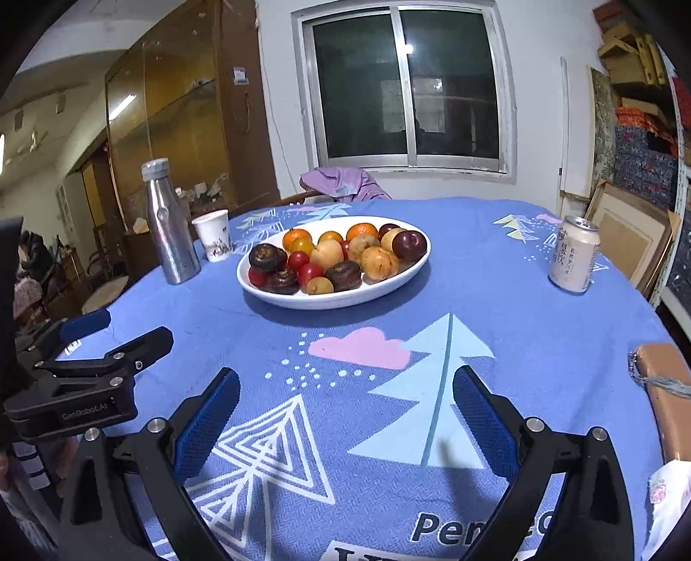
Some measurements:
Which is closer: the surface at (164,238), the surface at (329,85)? the surface at (164,238)
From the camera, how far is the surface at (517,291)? 10.9 inches
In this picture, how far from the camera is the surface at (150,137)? 46.7 inches
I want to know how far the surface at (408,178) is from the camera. 54.2 inches
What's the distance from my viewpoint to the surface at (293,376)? 8.4 inches
